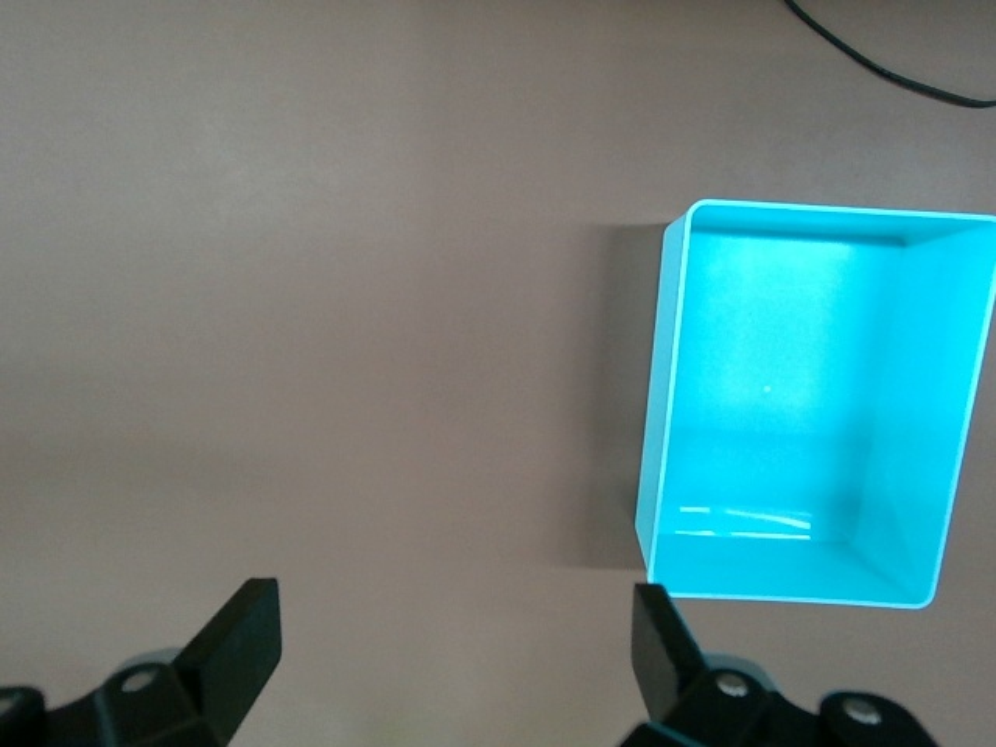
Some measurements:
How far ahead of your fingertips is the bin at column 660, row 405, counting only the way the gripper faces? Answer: About 339 mm.
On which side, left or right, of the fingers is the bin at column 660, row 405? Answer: Right, I think.
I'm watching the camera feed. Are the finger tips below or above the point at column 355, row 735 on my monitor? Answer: The finger tips appear above the point at column 355, row 735 in the picture.
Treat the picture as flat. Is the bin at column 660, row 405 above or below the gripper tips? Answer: The bin at column 660, row 405 appears above the gripper tips in the picture.
